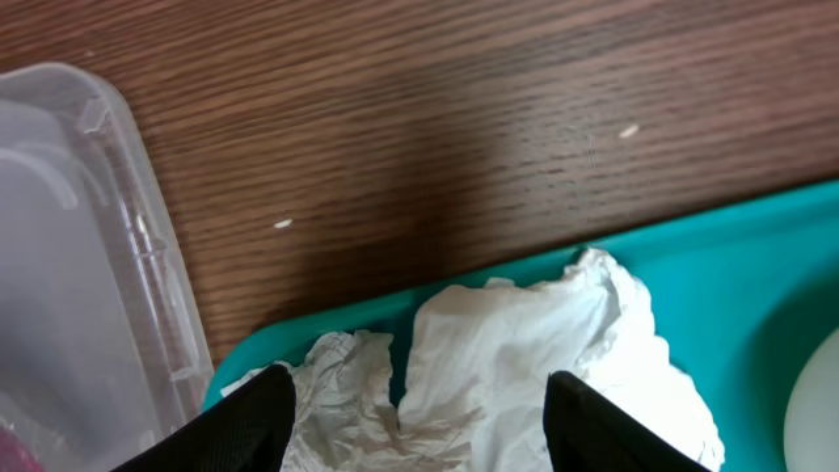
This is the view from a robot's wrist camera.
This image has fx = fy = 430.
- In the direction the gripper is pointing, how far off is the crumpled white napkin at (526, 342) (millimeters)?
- Still 26 millimeters.
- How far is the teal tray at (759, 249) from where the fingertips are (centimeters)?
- Something like 11.6 centimeters.
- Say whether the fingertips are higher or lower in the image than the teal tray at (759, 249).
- In the image, the fingertips appear lower than the teal tray at (759, 249).
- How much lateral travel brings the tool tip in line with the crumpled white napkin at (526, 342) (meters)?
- Best guess: 0.031 meters to the right.
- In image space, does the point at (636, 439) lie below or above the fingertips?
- The point at (636, 439) appears below the fingertips in the photo.
